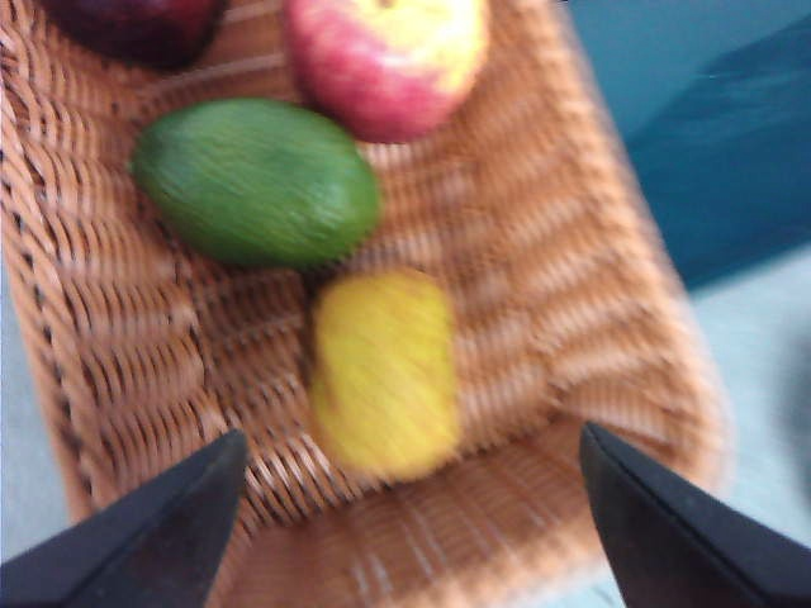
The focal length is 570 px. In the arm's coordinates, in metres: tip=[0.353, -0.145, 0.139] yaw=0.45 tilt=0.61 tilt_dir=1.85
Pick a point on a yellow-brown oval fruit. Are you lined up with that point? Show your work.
Yellow-brown oval fruit: pixel (383, 373)
Spot straight below the gripper: (396, 445)
Offset right in the picture ~ -0.004 m
Offset up in the picture ~ 0.022 m
Picture right, in the arm's axes = (cos(yaw), sin(yaw)) = (cos(0.45), sin(0.45)) = (0.900, 0.435)
Picture up, in the arm's axes = (-sin(yaw), cos(yaw)) = (-0.435, 0.900)
Move = offset right * picture right + offset up * picture up = -0.004 * (0.900, 0.435) + 0.022 * (-0.435, 0.900) = (-0.013, 0.018) m
Target = tip + move = (0.353, -0.145) + (-0.013, 0.018) = (0.340, -0.127) m
Length of the move = sqrt((-0.013)**2 + 0.018**2) = 0.022 m
Lined up (within 0.02 m)? 0.022 >= 0.02, so no
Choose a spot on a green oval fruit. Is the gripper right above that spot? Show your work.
Green oval fruit: pixel (256, 181)
Spot straight below the gripper: (396, 445)
Offset right in the picture ~ -0.046 m
Offset up in the picture ~ 0.082 m
Picture right, in the arm's axes = (cos(yaw), sin(yaw)) = (cos(0.45), sin(0.45)) = (0.900, 0.435)
Picture up, in the arm's axes = (-sin(yaw), cos(yaw)) = (-0.435, 0.900)
Move = offset right * picture right + offset up * picture up = -0.046 * (0.900, 0.435) + 0.082 * (-0.435, 0.900) = (-0.077, 0.054) m
Target = tip + move = (0.353, -0.145) + (-0.077, 0.054) = (0.276, -0.091) m
Length of the move = sqrt((-0.077)**2 + 0.054**2) = 0.094 m
Lined up (within 0.02 m)? 0.094 >= 0.02, so no
